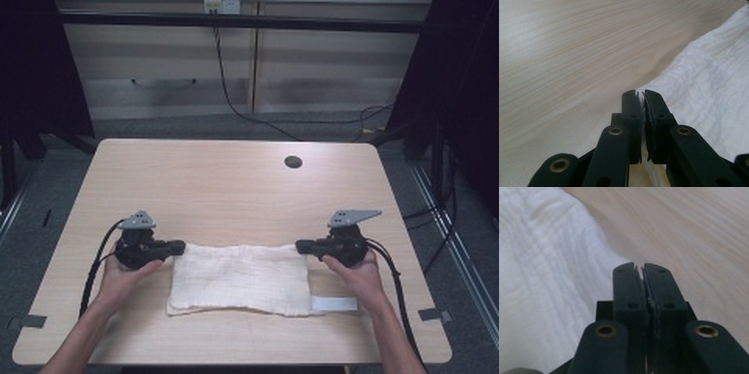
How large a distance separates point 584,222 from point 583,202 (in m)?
0.044

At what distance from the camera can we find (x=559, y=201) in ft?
0.687

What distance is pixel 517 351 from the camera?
0.525ft

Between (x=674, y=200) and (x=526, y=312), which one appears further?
(x=674, y=200)

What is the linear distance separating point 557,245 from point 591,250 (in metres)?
0.028

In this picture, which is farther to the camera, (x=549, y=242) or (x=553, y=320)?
(x=549, y=242)

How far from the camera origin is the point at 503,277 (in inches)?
7.56

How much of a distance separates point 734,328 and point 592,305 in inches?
3.15

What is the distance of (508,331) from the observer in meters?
0.168

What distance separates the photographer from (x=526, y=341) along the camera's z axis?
0.163m

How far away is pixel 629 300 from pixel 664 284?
1.4 cm

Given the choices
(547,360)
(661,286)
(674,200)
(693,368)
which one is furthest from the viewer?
(674,200)

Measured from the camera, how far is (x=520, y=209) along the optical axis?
0.705 feet

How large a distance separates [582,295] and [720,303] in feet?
0.268

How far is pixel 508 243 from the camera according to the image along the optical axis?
0.681 ft

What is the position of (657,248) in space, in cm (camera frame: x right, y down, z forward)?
(2.3, -2.2, 19.3)

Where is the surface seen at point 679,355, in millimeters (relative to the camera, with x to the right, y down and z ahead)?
(15, 21, 78)

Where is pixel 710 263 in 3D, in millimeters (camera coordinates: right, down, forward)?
(55, -11, 179)

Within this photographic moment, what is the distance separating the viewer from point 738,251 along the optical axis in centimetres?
18.1

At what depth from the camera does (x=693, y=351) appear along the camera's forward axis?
0.066 meters

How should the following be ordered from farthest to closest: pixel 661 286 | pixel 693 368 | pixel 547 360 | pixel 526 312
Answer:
pixel 526 312 → pixel 547 360 → pixel 661 286 → pixel 693 368

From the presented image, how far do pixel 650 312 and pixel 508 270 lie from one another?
146 millimetres
